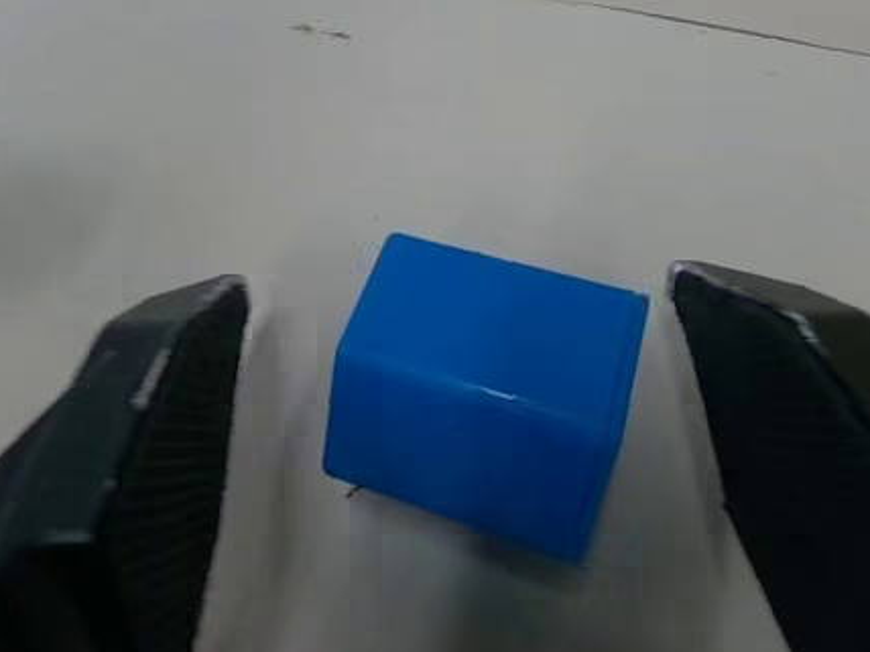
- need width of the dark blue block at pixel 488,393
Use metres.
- A gripper closing on the dark blue block at pixel 488,393 needs an opening of about 0.030 metres.
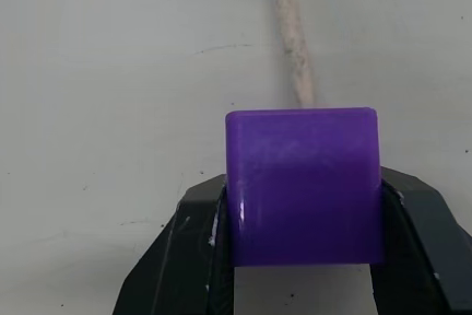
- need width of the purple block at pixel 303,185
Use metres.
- A gripper closing on the purple block at pixel 303,185 needs an opening of about 0.029 metres.
